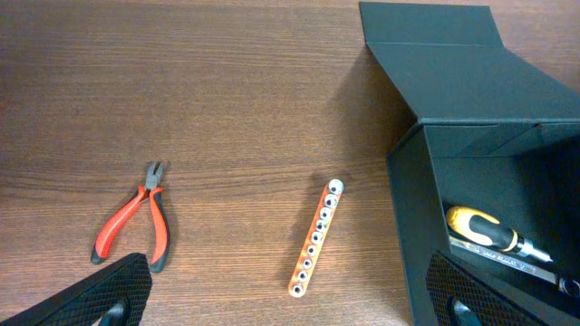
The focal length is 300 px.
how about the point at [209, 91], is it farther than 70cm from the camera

no

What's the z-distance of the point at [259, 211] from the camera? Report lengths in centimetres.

30.7cm

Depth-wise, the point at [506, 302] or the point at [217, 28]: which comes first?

the point at [506, 302]

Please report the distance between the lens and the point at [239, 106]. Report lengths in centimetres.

34.9cm

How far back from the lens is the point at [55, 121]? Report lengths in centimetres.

32.4cm

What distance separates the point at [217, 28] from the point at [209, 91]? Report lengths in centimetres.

10.0cm

